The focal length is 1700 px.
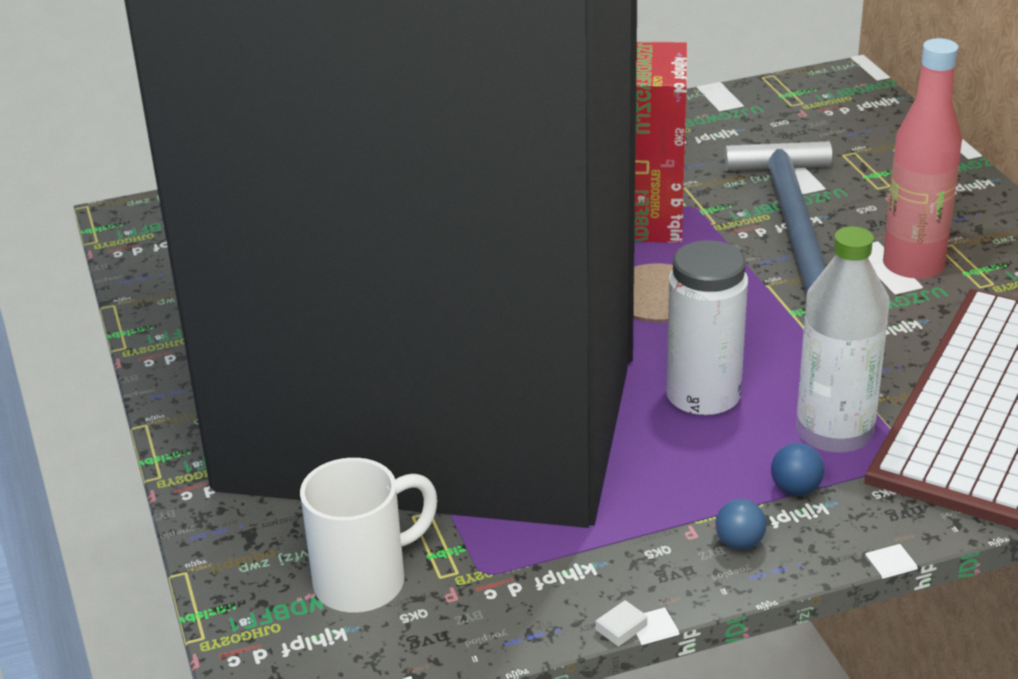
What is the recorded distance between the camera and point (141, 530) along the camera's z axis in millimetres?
2788

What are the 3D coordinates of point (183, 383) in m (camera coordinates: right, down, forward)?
(-0.294, 0.040, 1.539)

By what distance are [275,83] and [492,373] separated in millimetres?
275

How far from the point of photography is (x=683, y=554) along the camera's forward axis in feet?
4.378

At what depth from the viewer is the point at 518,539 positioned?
4.438 ft

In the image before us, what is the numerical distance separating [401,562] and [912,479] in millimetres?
420

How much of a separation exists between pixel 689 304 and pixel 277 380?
34.4 cm

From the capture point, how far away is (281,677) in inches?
48.90

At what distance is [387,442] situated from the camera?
134.7 centimetres

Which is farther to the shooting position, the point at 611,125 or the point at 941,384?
the point at 941,384

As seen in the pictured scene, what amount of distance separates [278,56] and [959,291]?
757 mm

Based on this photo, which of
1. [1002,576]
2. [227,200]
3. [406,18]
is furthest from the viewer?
[1002,576]

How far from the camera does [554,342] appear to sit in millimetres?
1260

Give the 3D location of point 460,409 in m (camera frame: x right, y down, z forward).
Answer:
(-0.037, 0.054, 1.314)

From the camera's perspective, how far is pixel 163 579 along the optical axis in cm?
269.2

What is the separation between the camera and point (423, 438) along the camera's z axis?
1.337m
